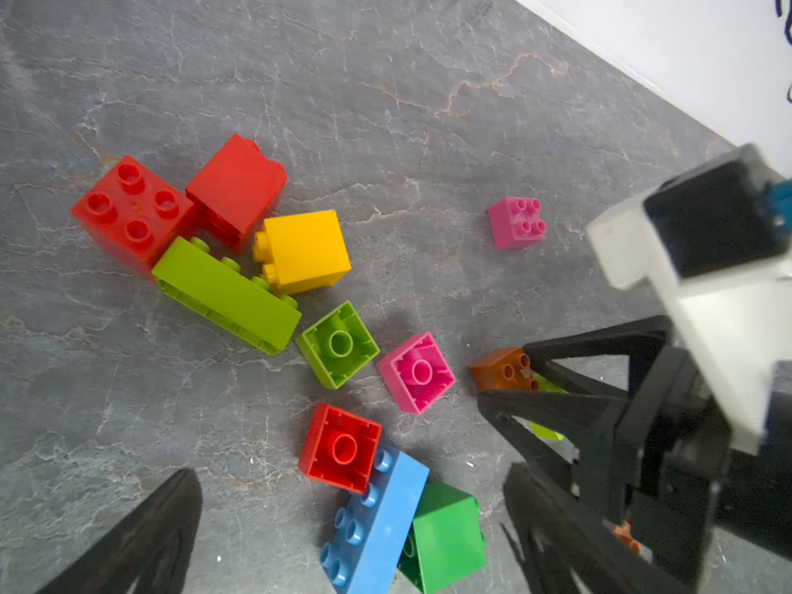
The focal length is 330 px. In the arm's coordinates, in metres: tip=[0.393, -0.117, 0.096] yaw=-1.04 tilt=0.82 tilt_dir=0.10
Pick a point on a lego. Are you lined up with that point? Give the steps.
Lego: pixel (360, 555)
Where the gripper would land if it went straight down: (280, 444)
Error right in the image ~ 0.032 m
Error up in the image ~ -0.042 m
Image right, in the arm's axes = (cos(yaw), sin(yaw)) = (cos(-1.04), sin(-1.04)) = (0.506, -0.862)
Image up, in the arm's axes = (-sin(yaw), cos(yaw)) = (0.862, 0.506)
Move = error right * image right + error up * image up = 0.032 * (0.506, -0.862) + (-0.042) * (0.862, 0.506) = (-0.020, -0.049) m
Target = tip + move = (0.393, -0.117) + (-0.020, -0.049) = (0.373, -0.166) m
Length of the move = sqrt((-0.020)**2 + (-0.049)**2) = 0.053 m
Lined up (within 0.02 m)? 0.053 >= 0.02, so no
